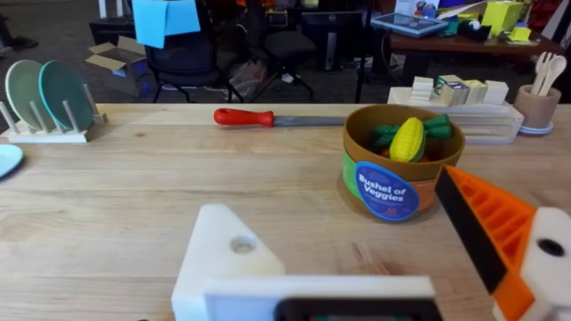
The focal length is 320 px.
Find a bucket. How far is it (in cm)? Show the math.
Position in the image: (393, 188)
Edges: (344, 161), (455, 164)
Span in pixels = √((455 - 344)² + (164 - 161)²) = 111 px
Real span ≈ 11.9 cm
Distance from the camera = focal length × real span / span in pixels = 320 × 11.9 / 111 = 34.3 cm
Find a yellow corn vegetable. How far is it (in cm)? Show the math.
Position in the image: (408, 137)
Edges: (395, 136), (423, 143)
Span in pixels = √((423 - 395)² + (143 - 136)²) = 29 px
Real span ≈ 3.1 cm
Distance from the camera = focal length × real span / span in pixels = 320 × 3.1 / 29 = 34.2 cm
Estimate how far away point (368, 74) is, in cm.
293.0
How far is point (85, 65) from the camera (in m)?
3.503
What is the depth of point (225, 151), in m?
0.527
